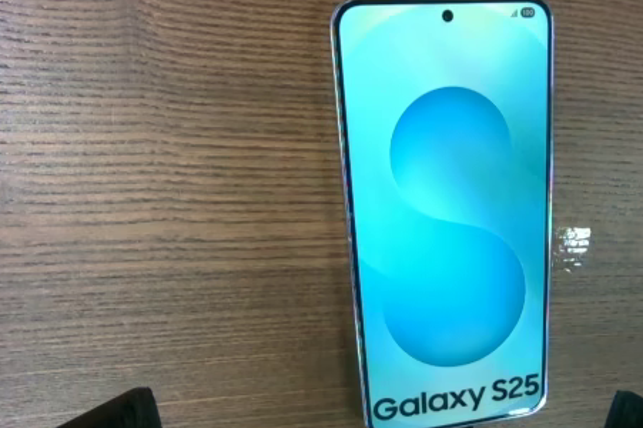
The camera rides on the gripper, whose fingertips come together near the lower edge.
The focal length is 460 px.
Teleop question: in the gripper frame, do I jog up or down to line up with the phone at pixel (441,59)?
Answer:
Up.
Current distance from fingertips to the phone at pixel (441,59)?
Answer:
10.5 cm.
